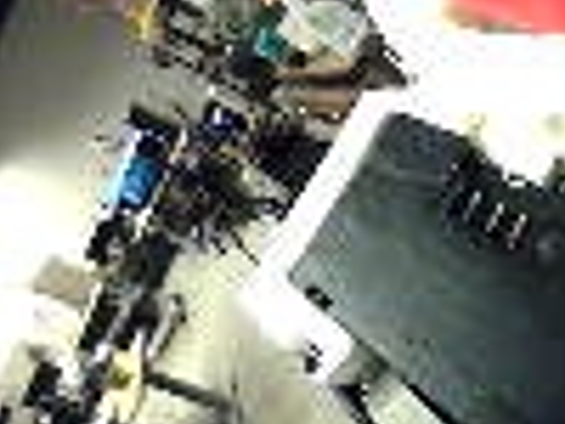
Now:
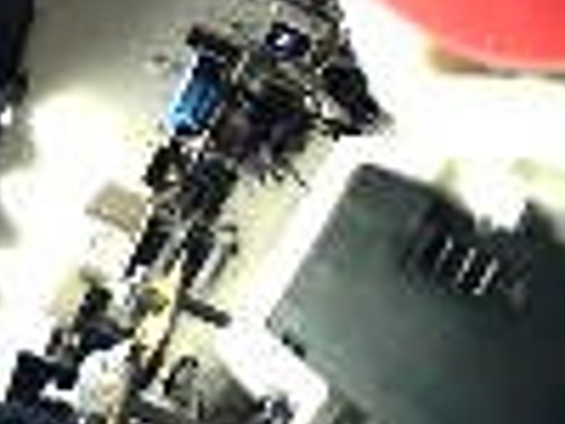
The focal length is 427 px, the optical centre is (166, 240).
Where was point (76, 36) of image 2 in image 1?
[19, 116]
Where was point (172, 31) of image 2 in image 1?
[113, 112]
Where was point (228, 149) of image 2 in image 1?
[171, 223]
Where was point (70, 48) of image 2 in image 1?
[13, 126]
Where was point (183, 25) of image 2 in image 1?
[124, 105]
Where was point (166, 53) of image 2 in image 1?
[108, 133]
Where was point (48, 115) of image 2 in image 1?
out of view
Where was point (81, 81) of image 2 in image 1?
[26, 157]
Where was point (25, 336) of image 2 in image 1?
out of view
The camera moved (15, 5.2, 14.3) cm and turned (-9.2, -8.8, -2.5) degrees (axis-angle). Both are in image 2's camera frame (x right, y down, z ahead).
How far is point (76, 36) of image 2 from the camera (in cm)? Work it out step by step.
Match in image 1: (19, 116)
Lens distortion: too large to triangulate
Depth by eye ≈ 561.1 cm
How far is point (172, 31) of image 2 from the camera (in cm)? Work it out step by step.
Match in image 1: (113, 112)
Lens distortion: too large to triangulate
Depth by eye ≈ 523.6 cm
